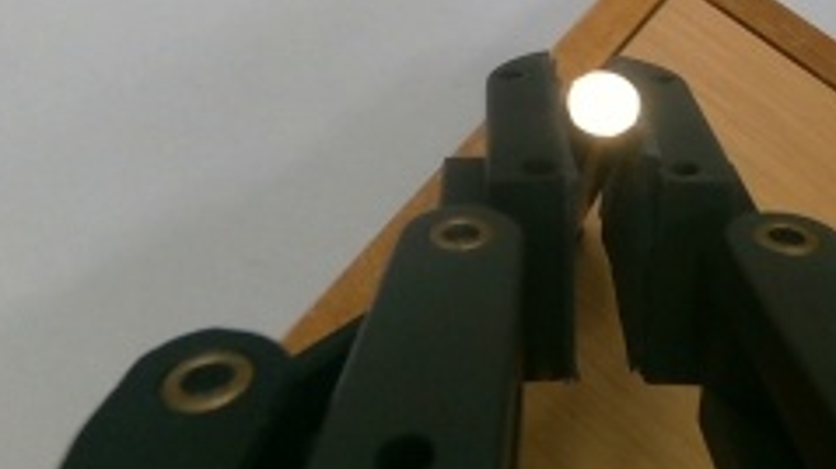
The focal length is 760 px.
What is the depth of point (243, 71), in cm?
17.6
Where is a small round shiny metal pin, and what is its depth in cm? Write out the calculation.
Position in the image: (603, 103)
Endpoints: (568, 105), (641, 105)
Span in pixels = 641 − 568 = 73 px
Actual span ≈ 1.0 cm
Depth = focal length × actual span / span in pixels = 760 × 1.0 / 73 = 10.4 cm
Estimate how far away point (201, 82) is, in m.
0.17
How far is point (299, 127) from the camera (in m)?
0.17
